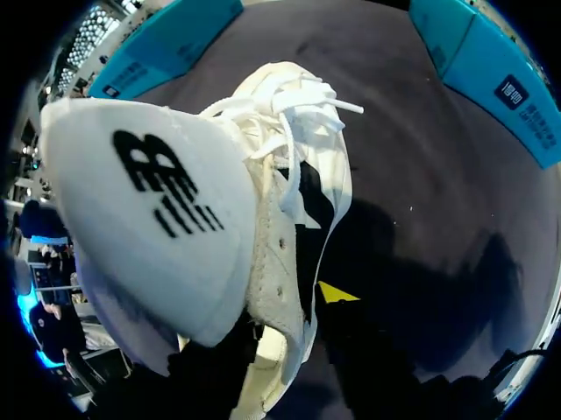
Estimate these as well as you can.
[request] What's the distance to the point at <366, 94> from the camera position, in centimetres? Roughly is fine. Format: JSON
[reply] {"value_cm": 16}
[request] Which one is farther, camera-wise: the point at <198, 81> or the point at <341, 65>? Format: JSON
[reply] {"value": "point at <198, 81>"}
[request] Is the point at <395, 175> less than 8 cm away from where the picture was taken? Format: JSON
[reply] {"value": false}
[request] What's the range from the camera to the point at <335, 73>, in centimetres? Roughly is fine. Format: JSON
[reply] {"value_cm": 17}
